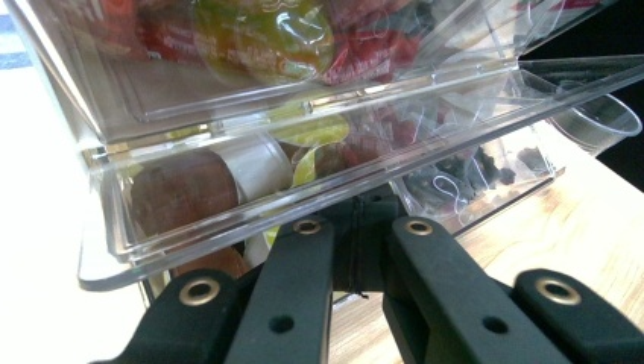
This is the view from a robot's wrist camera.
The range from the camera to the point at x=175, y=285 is 6.1 centimeters.
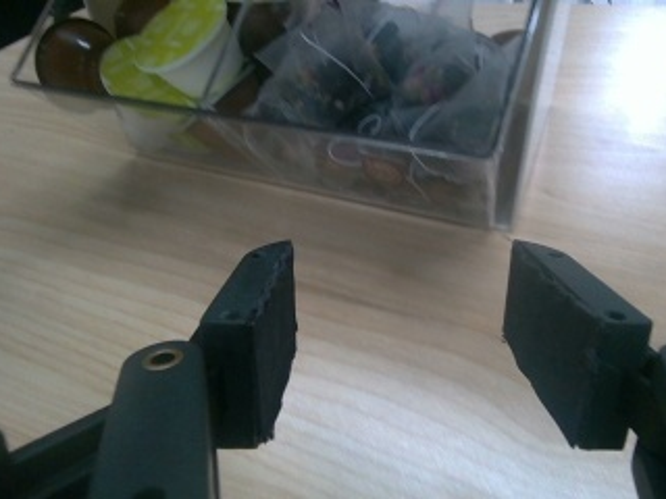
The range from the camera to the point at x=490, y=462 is 15.4 centimeters.
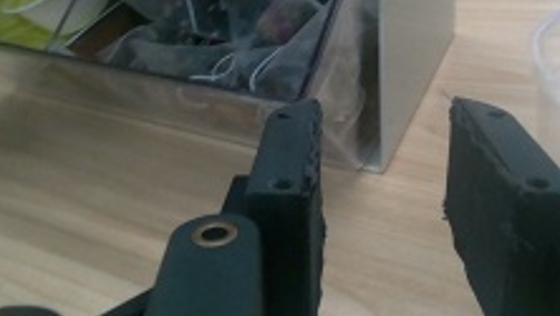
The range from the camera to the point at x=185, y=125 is 29.5 centimeters.
